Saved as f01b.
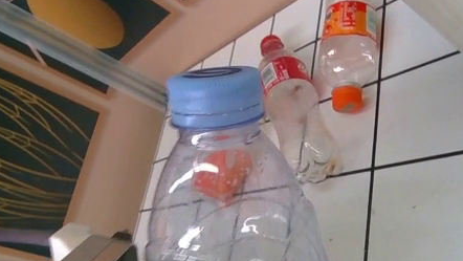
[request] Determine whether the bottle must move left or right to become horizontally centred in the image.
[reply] left
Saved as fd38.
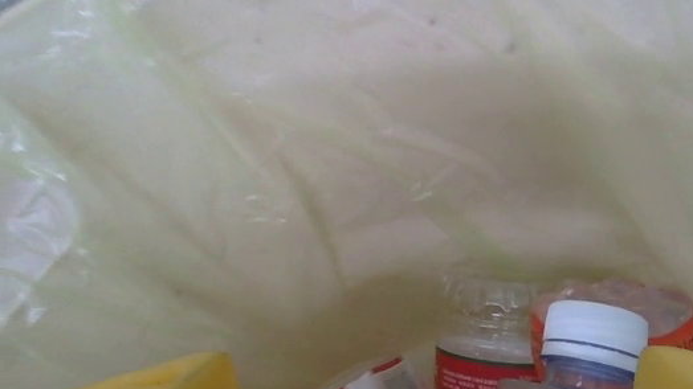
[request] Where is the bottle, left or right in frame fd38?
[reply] right
